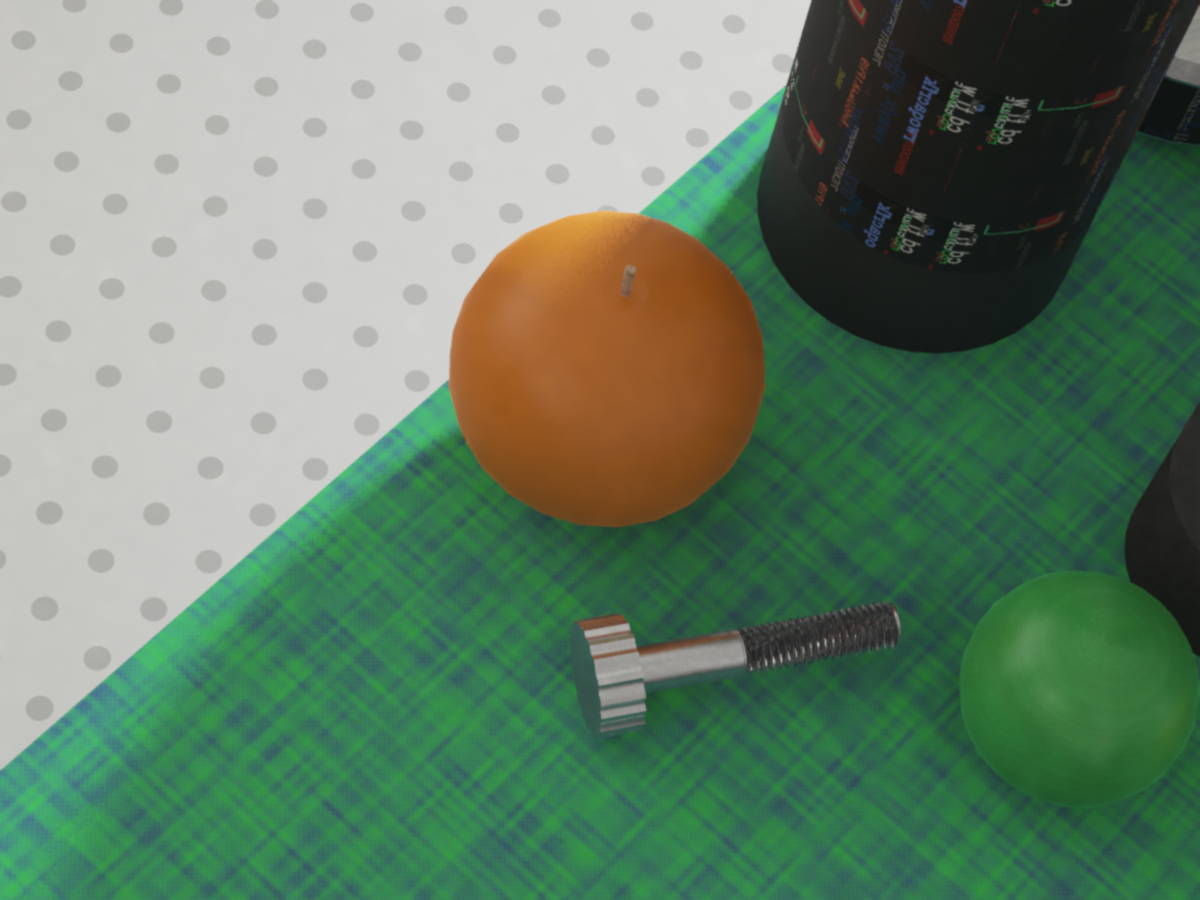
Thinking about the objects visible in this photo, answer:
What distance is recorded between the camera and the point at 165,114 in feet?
6.189

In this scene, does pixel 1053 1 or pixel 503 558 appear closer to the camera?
pixel 1053 1

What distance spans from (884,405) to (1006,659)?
0.105m

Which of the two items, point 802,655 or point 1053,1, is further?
point 802,655

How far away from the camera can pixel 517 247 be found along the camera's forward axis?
26.57 inches

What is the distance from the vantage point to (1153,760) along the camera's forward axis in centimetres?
65.1

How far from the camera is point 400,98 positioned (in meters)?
1.915

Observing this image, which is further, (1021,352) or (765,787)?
(1021,352)

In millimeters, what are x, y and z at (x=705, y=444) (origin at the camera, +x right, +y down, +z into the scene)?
(25, -1, 664)

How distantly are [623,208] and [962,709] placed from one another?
49.04 inches

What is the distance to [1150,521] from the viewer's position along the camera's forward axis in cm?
70.2

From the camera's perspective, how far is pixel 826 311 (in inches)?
29.27

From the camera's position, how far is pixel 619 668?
2.165 feet

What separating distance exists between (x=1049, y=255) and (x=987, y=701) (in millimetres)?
127

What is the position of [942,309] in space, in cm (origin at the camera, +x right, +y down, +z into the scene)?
(8.9, -3.6, 72.5)

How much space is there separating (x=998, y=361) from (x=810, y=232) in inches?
2.55

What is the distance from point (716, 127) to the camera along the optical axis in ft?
6.348

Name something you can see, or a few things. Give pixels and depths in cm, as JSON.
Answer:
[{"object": "bolt", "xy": [707, 657], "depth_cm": 67.2}]
